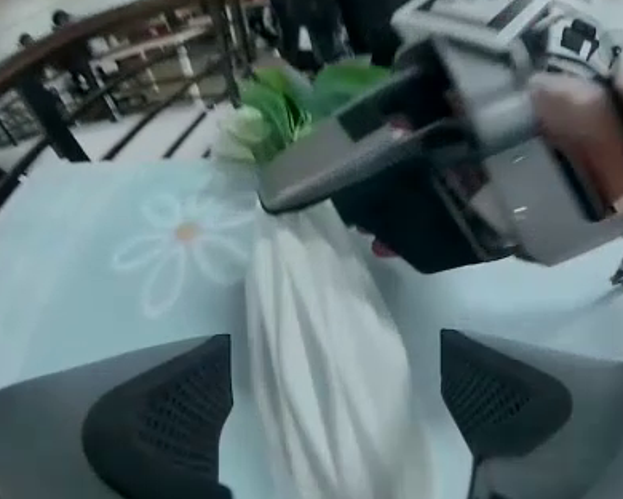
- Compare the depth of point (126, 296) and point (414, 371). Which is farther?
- Point (126, 296)
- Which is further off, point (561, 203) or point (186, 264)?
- Point (186, 264)
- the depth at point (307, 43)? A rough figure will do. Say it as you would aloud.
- Fifty-seven inches
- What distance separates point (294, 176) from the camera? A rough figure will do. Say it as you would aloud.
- Five inches
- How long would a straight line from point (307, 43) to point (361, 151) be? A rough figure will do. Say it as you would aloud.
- Seventy-nine inches
